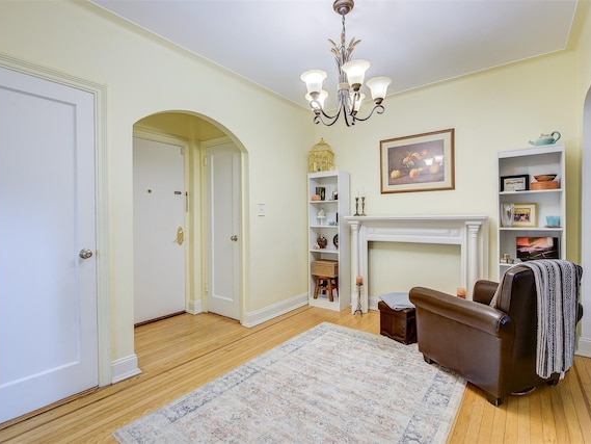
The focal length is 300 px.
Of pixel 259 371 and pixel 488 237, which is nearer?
pixel 259 371

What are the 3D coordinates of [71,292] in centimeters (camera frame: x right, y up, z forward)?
(-153, -48, 212)

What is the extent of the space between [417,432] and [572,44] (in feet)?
11.1

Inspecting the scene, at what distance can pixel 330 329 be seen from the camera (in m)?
3.18

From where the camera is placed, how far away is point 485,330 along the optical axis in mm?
1811

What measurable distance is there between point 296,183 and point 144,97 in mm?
2050

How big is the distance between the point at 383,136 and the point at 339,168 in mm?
727

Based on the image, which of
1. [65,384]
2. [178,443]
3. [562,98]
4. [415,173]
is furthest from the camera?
[415,173]

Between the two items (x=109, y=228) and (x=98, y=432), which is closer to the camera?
(x=98, y=432)

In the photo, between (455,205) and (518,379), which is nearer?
(518,379)

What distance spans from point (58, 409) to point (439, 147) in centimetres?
402

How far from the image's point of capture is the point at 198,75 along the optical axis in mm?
2874

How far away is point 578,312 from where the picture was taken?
2.00 m

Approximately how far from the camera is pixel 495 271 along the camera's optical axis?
3.02 meters

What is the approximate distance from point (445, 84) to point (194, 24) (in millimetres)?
2660

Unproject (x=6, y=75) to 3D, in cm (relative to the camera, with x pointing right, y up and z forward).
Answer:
(-171, 87, 185)

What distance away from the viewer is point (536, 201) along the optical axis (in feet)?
9.23

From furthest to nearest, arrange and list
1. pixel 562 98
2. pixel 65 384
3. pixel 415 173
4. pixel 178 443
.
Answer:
1. pixel 415 173
2. pixel 562 98
3. pixel 65 384
4. pixel 178 443

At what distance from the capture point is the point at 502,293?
1.80 meters

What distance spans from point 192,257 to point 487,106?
386cm

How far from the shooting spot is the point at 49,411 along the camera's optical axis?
196 centimetres

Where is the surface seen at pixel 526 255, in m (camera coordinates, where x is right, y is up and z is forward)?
(2.23, -0.32, 2.81)

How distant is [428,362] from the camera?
7.84ft
